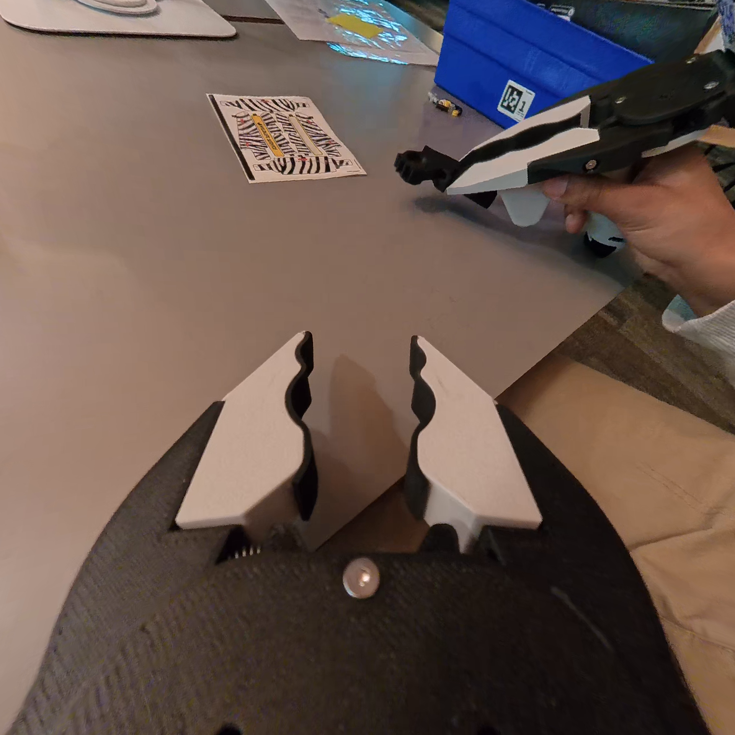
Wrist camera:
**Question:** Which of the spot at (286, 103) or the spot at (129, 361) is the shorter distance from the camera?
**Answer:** The spot at (129, 361).

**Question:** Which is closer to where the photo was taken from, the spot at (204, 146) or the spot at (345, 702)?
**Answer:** The spot at (345, 702).

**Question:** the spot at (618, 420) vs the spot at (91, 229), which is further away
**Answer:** The spot at (618, 420).

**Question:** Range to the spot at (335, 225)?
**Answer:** 23.8 centimeters.

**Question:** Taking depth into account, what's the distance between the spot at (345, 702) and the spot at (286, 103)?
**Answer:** 43.5 centimeters.

